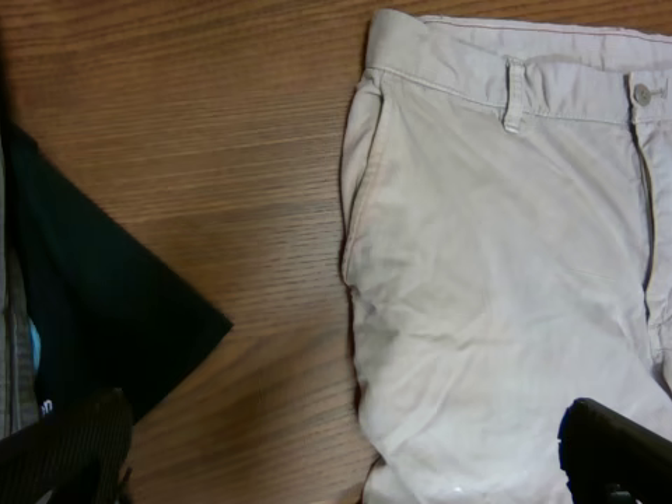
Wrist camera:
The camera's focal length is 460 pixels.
Query: hey, in this photo is the black garment at column 130, row 328 on the left or right side of the beige fabric at column 569, row 258? Answer in JSON.
Result: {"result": "left"}
Query: The black garment at column 130, row 328 is the target. Which way does the button at column 641, row 91 have to move in the image to reach it, right or left? Answer in JSON.
Result: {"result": "left"}
Query: Tell me whether the button at column 641, row 91 needs to go down or up in the image to reach the black garment at column 130, row 328. Answer in JSON.
Result: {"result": "down"}
